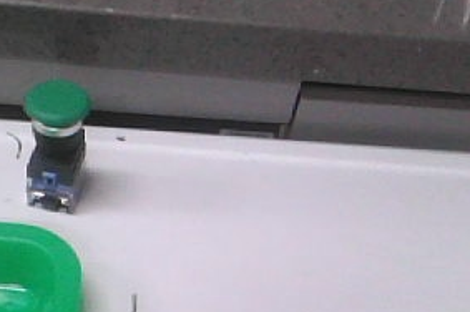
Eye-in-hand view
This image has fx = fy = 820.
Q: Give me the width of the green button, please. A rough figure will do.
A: Edge to edge, the green button spans 0.04 meters.
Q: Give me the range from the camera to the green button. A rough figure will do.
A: In camera coordinates, the green button has a depth of 0.46 meters.
